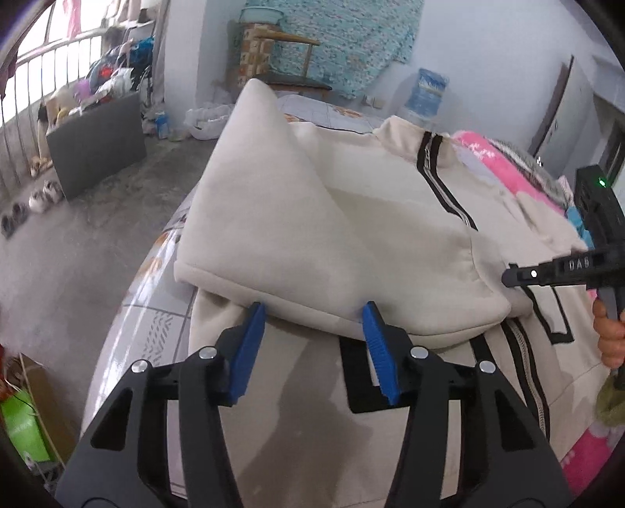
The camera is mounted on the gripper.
(1) does the camera sit more than 69 mm from the spot at (263, 206)
Solution: Yep
(2) does the camera sit more than 1000 mm from the spot at (142, 259)
Solution: Nope
(3) does the camera sit more than 50 mm from the spot at (328, 360)
Solution: Yep
(4) does the camera sit more than 80 mm from the spot at (205, 268)
Solution: Yep
(5) does the camera sit more than 420 mm from the spot at (347, 158)
Solution: Nope
(6) does the camera sit more than 81 mm from the spot at (168, 285)
Solution: Yep
